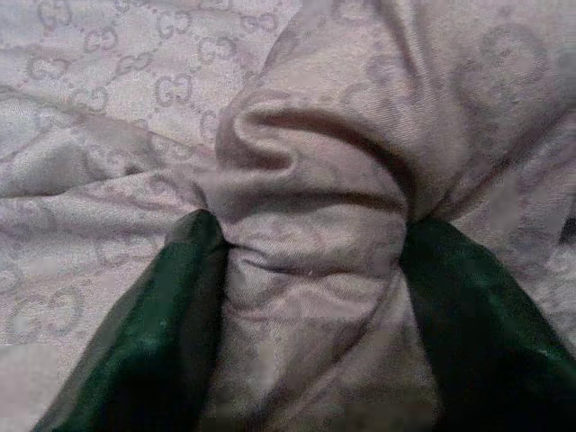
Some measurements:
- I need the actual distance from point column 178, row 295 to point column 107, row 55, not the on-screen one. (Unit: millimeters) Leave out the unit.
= 114
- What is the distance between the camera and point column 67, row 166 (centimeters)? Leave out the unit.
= 10.9
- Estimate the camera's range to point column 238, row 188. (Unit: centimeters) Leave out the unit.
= 8.1
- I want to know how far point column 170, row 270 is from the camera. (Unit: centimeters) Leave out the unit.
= 7.1
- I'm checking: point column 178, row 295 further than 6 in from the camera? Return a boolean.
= false
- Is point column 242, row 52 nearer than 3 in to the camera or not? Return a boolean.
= false
